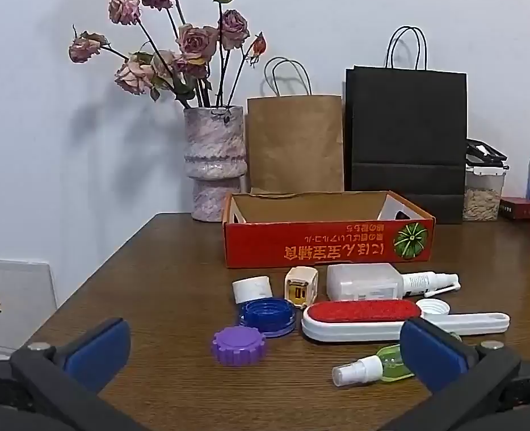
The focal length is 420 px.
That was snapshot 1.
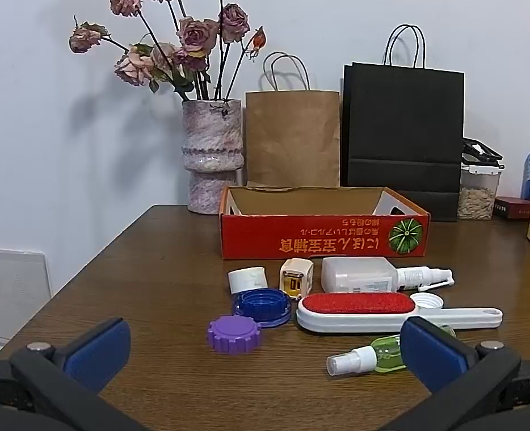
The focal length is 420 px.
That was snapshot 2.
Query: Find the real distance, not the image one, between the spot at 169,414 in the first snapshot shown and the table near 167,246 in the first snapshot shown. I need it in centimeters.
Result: around 44.3 cm
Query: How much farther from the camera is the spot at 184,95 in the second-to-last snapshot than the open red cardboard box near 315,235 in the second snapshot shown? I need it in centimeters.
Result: 19.0 cm
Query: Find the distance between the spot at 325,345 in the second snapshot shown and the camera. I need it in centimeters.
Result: around 40.6 cm
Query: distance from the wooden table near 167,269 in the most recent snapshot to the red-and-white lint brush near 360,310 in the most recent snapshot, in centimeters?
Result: around 29.6 cm
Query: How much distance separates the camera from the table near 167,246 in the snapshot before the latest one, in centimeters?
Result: around 73.3 cm
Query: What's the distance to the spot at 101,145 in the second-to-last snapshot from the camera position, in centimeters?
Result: around 97.2 cm
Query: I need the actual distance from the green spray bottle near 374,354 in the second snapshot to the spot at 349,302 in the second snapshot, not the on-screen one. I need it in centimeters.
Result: around 9.1 cm
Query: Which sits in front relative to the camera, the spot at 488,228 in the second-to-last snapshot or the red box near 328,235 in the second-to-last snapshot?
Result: the red box near 328,235 in the second-to-last snapshot
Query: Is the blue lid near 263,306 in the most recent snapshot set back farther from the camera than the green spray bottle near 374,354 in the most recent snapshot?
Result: yes
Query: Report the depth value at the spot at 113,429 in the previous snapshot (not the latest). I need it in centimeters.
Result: around 6.1 cm
